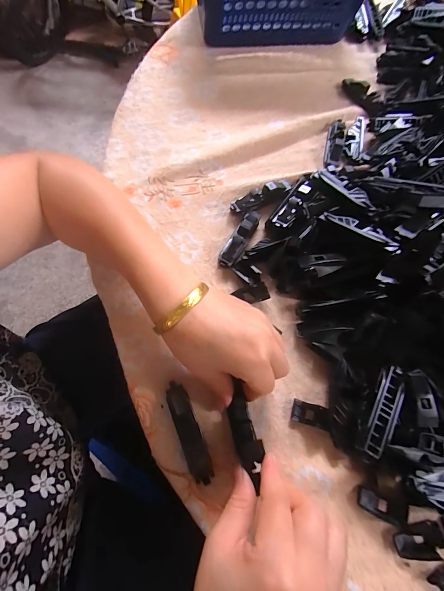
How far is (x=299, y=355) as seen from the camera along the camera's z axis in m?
0.284

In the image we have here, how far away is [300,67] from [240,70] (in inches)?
3.66

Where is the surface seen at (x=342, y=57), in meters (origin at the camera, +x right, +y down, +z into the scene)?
(0.179, -0.371, 0.462)

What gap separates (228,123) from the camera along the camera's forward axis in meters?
0.378

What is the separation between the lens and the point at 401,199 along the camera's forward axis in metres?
0.312

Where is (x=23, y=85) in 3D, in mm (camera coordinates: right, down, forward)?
(-1017, -1069, 1268)

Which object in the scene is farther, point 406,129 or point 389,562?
point 406,129

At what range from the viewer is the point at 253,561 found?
165 mm

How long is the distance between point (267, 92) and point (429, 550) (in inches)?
20.99

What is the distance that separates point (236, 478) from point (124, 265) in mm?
190

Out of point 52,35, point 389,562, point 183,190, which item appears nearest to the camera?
point 389,562

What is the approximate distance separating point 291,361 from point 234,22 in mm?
482

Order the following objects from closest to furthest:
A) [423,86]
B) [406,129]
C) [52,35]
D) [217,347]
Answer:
1. [217,347]
2. [406,129]
3. [423,86]
4. [52,35]

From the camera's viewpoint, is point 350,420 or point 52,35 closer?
point 350,420

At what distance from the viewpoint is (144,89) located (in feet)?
1.215

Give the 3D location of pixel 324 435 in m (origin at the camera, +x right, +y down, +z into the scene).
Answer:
(0.086, 0.124, 0.267)

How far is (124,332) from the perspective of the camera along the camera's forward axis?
0.262 m

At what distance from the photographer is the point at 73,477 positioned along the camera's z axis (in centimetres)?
27.7

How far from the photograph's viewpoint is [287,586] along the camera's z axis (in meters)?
0.156

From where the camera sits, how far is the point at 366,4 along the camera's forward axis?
18.94 inches

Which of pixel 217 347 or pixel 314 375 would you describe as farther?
pixel 314 375

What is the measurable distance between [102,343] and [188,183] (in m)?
0.260

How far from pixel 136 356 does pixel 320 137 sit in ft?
1.213
